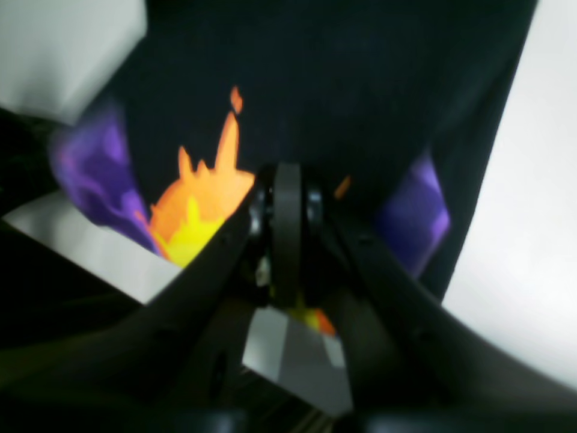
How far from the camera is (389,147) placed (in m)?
0.137

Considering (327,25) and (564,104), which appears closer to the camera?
(564,104)

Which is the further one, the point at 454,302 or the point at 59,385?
the point at 454,302

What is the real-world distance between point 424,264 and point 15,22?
399 millimetres

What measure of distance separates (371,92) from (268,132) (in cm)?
5.1

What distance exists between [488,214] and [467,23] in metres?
0.073

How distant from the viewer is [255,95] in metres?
0.167

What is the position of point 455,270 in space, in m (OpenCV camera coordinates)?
(0.061, 0.020, 0.119)

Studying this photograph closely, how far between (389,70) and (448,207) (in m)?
0.063

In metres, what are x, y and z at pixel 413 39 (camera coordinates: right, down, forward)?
(0.051, -0.071, 0.132)

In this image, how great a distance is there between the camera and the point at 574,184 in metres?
0.105

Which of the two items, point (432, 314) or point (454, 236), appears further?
point (454, 236)

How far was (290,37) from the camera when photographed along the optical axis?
0.160 m

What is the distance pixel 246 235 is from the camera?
84 mm

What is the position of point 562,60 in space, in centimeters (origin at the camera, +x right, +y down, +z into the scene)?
(9.3, -5.3, 10.9)

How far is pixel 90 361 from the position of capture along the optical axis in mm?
51

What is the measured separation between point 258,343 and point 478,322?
0.093 m

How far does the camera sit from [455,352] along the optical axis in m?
0.052

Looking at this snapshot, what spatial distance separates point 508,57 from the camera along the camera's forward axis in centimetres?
11.6

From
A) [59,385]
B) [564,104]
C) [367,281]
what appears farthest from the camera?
[564,104]

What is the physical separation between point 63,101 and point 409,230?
268mm

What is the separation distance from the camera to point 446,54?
126 millimetres

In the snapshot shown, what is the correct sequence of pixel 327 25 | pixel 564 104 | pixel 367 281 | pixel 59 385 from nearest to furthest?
pixel 59 385, pixel 367 281, pixel 564 104, pixel 327 25
